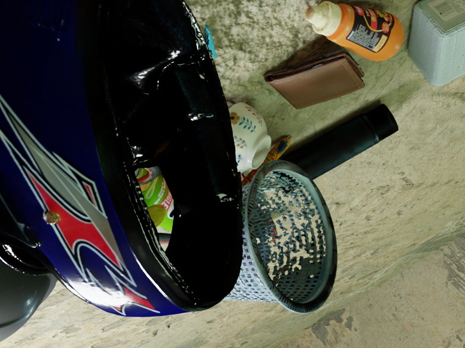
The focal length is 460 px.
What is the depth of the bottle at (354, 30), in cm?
61.3
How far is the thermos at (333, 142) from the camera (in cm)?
89.1
